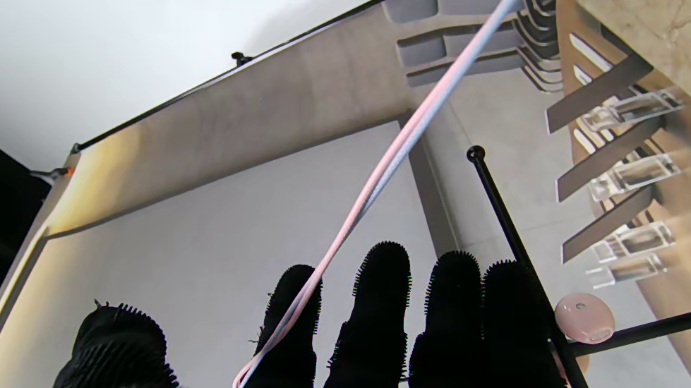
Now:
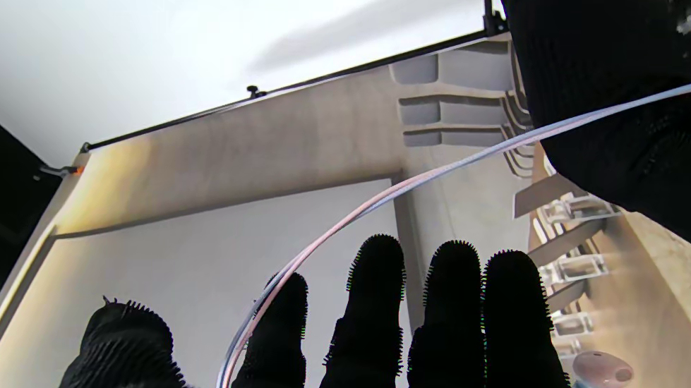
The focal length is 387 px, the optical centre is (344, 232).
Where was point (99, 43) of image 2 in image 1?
[86, 51]
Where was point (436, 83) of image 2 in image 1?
[437, 16]
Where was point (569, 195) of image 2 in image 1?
[613, 99]
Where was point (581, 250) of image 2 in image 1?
[641, 153]
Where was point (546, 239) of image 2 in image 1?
[594, 148]
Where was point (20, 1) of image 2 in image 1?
[3, 18]
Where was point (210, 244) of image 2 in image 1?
[205, 219]
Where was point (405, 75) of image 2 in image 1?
[401, 13]
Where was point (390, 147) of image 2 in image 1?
[393, 91]
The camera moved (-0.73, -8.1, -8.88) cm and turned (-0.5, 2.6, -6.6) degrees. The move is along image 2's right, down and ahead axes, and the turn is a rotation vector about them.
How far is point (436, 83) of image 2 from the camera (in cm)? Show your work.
Match in image 1: (437, 16)
Lens distortion: small
Corrected for the turn = (437, 16) rotated by (0.5, -2.6, 6.6) degrees = (443, 25)
Shift in y = 25 - 83 = -58 px
Pixels from centre = 25 - 232 = -207 px
Depth = (focal length * move down - pixels from centre * move ahead) / shift = (387 * (-8.1) - (-207) * (-8.88)) / (-58) = (-3134.7 - 1838.16) / (-58) = -4972.86 / (-58) = 85.7 cm
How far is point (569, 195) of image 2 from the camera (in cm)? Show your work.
Match in image 1: (613, 99)
Lens distortion: small
Corrected for the turn = (613, 99) rotated by (0.5, -2.6, 6.6) degrees = (602, 129)
Shift in y = 129 - 195 = -66 px
Pixels from centre = 129 - 232 = -103 px
Depth = (focal length * move down - pixels from centre * move ahead) / shift = (387 * (-8.1) - (-103) * (-8.88)) / (-66) = (-3134.7 - 914.64) / (-66) = -4049.34 / (-66) = 61.4 cm
